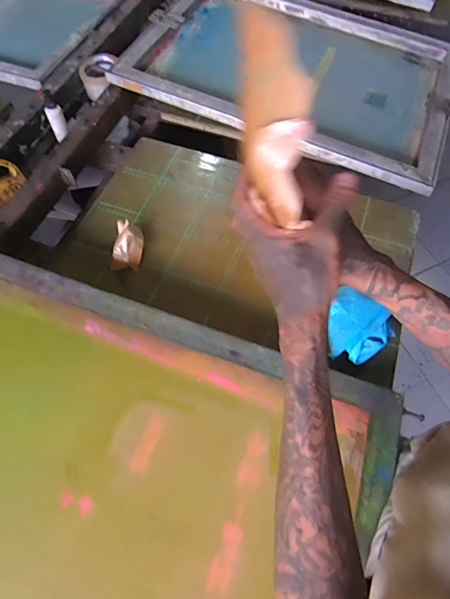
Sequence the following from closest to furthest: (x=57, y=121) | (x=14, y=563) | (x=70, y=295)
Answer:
(x=14, y=563) → (x=70, y=295) → (x=57, y=121)

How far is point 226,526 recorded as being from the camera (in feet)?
1.570

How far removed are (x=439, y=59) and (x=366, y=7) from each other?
30.0 centimetres

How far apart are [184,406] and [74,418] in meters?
0.147

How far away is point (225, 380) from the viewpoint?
55.7 cm

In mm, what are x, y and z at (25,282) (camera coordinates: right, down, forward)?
(-299, -26, 607)

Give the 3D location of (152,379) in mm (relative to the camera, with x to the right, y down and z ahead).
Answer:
(-99, 108, 556)

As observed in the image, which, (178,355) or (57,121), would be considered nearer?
(178,355)

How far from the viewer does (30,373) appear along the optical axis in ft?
1.853

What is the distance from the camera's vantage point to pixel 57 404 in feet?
1.805

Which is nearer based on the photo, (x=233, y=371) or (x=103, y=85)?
(x=233, y=371)

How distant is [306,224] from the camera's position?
0.344 metres

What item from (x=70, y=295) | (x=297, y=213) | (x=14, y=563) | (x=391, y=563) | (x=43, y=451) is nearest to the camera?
(x=297, y=213)

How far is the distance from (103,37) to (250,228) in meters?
0.850

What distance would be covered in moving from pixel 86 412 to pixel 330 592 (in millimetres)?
373

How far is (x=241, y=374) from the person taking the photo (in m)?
0.560

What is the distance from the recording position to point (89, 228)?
0.727 meters

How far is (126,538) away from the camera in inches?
18.60

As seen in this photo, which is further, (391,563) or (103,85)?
(103,85)

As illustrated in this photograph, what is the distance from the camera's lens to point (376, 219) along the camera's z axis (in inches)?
28.28

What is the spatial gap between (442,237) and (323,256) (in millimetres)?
1422

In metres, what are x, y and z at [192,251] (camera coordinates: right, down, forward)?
(-0.058, -0.086, 0.717)

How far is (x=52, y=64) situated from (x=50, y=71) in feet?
0.077
